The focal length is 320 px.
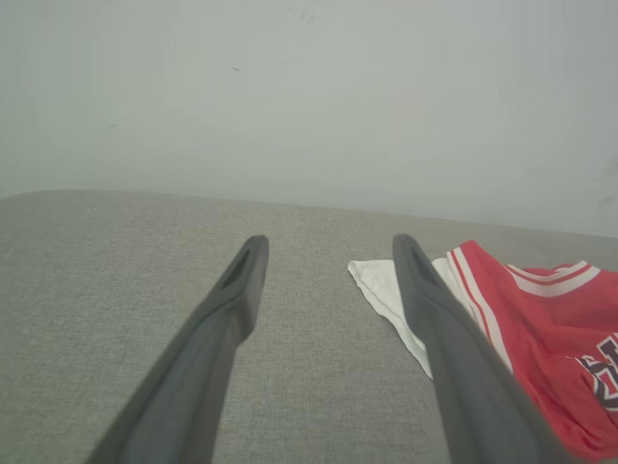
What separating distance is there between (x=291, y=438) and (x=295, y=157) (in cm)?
48.5

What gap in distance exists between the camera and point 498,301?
0.277 m

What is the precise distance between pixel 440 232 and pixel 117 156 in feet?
1.870

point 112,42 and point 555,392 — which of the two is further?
point 112,42

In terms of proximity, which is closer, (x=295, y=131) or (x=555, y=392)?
(x=555, y=392)

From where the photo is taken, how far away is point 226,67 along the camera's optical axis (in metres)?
0.522

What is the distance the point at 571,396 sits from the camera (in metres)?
0.189

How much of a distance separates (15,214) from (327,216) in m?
0.367

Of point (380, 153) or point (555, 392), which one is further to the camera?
point (380, 153)

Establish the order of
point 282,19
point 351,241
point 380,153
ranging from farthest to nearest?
point 380,153 → point 282,19 → point 351,241

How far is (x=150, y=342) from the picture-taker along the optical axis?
236 millimetres

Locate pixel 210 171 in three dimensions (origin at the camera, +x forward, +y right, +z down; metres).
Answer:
(0.607, -0.181, -0.115)

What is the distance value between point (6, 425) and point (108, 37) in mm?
538

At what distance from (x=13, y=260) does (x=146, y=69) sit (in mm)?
362

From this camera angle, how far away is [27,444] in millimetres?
177

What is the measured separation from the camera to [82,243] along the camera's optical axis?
0.331m

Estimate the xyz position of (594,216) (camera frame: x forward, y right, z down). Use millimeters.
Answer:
(680, 695, -37)

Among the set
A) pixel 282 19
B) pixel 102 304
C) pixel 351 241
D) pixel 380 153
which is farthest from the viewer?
pixel 380 153

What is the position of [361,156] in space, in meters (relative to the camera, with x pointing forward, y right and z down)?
(0.598, 0.102, -0.147)

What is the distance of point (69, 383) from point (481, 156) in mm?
684

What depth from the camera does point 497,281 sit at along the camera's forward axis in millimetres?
291

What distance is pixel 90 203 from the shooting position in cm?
41.3

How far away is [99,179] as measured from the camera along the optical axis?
2.006 ft
